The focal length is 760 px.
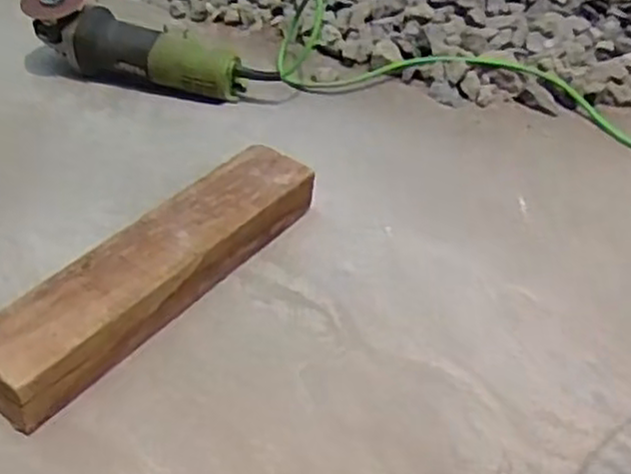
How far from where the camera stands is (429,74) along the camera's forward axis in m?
1.023

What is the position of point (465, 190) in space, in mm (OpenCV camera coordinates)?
(164, -52, 843)

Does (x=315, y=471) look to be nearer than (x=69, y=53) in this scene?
Yes

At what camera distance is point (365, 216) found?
2.604ft

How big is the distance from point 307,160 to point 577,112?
1.248ft

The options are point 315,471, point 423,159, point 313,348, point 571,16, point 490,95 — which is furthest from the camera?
point 571,16

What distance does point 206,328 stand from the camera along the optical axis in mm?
644

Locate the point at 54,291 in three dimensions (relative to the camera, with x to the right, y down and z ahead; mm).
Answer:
(-204, 43, 590)

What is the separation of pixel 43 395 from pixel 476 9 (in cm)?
85.7

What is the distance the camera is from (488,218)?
0.809 meters

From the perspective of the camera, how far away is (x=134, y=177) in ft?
2.634

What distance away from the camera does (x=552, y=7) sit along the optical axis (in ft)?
3.751

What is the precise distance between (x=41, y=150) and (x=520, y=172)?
54.4 cm

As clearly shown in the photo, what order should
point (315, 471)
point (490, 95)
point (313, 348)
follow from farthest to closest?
point (490, 95), point (313, 348), point (315, 471)

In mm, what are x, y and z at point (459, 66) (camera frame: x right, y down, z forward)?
(191, -226, 1014)

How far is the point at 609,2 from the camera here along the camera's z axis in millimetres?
1175

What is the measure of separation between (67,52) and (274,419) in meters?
0.591

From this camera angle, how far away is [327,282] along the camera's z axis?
2.300 feet

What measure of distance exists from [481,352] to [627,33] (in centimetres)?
70.4

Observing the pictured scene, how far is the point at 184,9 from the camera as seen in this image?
113.3 cm

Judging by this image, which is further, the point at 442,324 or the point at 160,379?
the point at 442,324

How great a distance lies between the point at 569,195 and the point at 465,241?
16.1cm

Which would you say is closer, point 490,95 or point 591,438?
point 591,438
